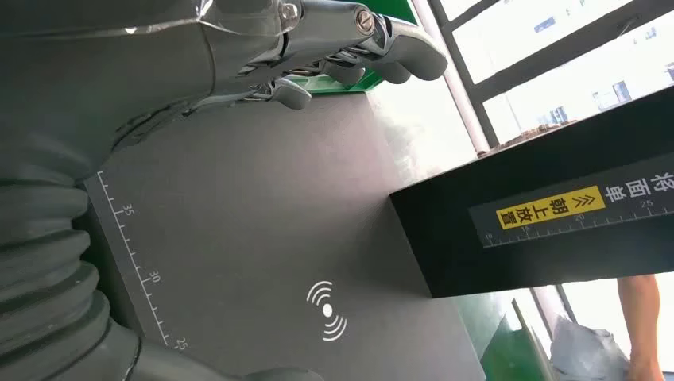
Which one is more in the foreground, point (109, 170) or point (176, 128)?
A: point (109, 170)
B: point (176, 128)
A
Tell me how far it is between point (109, 170) and point (176, 128).
A: 38mm
B: 59mm
B
